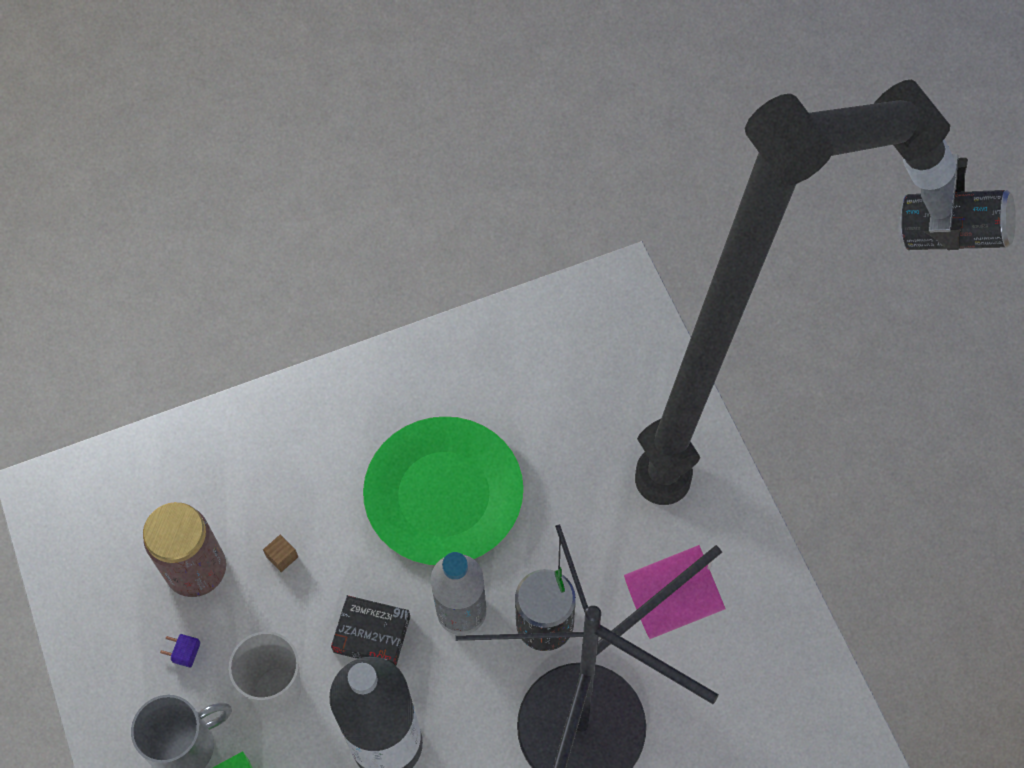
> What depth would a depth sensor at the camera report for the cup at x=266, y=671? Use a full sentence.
The cup at x=266, y=671 is at a depth of 1.98 m.
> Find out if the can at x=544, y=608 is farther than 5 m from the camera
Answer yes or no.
no
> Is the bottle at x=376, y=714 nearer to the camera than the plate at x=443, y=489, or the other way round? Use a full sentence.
Between the plate at x=443, y=489 and the bottle at x=376, y=714, the lens is nearest to the bottle.
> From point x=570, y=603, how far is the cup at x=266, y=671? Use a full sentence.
In the real scene, point x=570, y=603 and the cup at x=266, y=671 are separated by 0.40 m, point to point.
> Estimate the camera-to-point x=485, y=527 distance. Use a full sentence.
Seen from the camera, point x=485, y=527 lies at a depth of 2.06 m.
